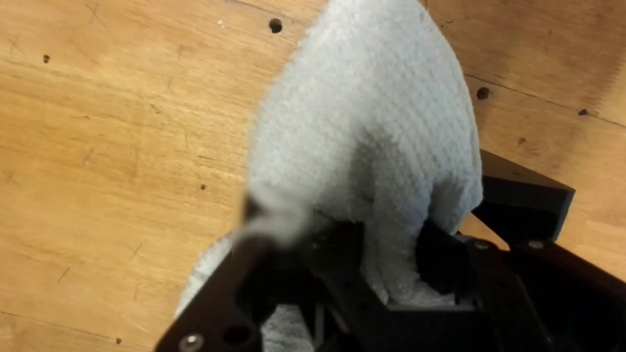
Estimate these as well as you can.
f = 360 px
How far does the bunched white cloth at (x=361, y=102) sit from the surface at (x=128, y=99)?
~209 millimetres.
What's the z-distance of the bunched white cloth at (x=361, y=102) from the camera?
~134 millimetres.
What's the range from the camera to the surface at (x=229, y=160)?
~282 millimetres.
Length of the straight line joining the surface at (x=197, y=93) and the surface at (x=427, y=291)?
~213 millimetres.
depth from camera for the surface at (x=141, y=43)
~258 millimetres.
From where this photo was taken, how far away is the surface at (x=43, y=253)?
~304 millimetres.
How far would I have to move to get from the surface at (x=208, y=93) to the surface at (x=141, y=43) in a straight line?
~58 millimetres.
